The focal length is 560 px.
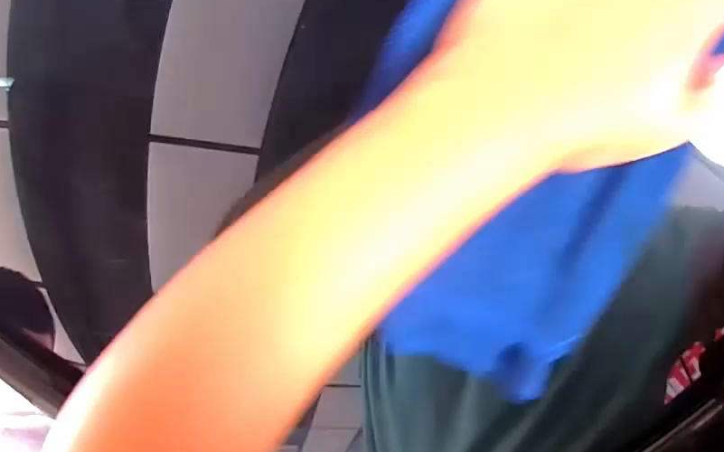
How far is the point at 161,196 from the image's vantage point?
141.0cm

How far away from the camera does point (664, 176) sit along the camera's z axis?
22.1 cm

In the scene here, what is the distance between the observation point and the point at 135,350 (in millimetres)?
195

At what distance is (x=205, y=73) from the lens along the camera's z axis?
1.380 metres

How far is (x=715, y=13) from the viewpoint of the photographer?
0.178 metres

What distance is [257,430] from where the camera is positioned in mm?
200

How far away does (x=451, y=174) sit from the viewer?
0.636ft

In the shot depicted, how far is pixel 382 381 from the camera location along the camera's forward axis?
534 mm

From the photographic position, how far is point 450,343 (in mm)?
271
